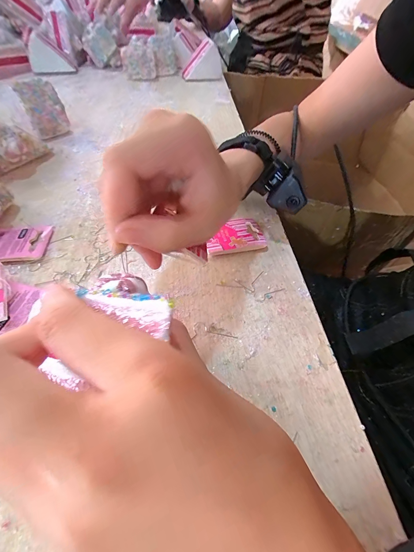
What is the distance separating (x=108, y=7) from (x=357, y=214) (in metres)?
0.67

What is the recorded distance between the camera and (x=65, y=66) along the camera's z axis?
55.7 centimetres

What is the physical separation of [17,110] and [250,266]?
1.253 ft

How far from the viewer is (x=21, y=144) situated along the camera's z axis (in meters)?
0.30

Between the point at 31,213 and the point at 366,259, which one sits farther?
the point at 366,259

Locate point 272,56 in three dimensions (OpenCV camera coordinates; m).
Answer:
(0.223, -0.753, 0.871)

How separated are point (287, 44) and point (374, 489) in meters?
1.10

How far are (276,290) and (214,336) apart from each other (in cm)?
6.9

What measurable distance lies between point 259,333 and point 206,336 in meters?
0.04

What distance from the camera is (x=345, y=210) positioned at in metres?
0.38

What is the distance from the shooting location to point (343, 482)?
137 mm

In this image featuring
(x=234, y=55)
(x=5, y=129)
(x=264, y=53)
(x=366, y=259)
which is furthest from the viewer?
(x=234, y=55)

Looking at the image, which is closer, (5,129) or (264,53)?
(5,129)

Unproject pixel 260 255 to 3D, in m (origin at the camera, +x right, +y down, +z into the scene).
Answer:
(0.051, -0.020, 0.243)

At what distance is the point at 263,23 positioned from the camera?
0.81 metres

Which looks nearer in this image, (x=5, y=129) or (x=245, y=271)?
(x=245, y=271)

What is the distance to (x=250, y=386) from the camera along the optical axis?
16.6 cm

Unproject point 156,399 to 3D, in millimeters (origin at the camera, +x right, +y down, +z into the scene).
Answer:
(-13, 31, 64)

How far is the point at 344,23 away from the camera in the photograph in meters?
1.50

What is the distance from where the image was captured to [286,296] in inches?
8.37

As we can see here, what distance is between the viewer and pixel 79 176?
0.32m

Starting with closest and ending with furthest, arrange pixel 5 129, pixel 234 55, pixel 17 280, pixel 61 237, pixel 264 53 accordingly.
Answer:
pixel 17 280, pixel 61 237, pixel 5 129, pixel 264 53, pixel 234 55

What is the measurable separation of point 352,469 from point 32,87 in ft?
1.69
